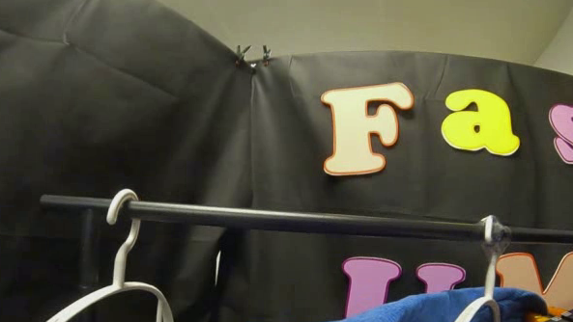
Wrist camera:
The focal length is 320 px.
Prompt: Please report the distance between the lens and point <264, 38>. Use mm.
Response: Approximately 1236 mm.

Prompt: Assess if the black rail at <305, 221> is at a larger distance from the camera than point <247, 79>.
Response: nope

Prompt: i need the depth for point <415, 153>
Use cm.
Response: That's 79.1 cm.

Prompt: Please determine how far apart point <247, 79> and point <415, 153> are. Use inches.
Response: The distance is about 26.5 in.

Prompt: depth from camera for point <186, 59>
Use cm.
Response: Its depth is about 80.4 cm.

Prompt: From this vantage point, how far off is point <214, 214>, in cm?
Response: Depth: 22.6 cm.

